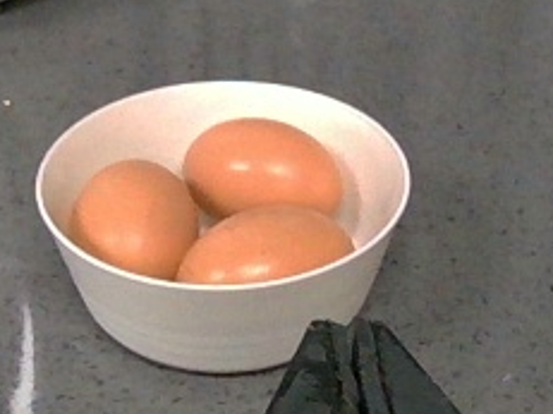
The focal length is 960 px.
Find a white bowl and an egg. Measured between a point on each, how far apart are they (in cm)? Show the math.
White bowl: at (187, 326), depth ≈ 27.1 cm
Egg: at (269, 242), depth ≈ 27.9 cm
Difference in the image plane ≈ 3.3 cm
Depth difference = 27.9 - 27.1 = 0.8 cm
Distance = √(difference in the image plane² + depth difference²) = √(3.3² + 0.8²) = 3.4 cm
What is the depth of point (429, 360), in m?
0.298
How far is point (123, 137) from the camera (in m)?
0.341
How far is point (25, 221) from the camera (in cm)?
36.5
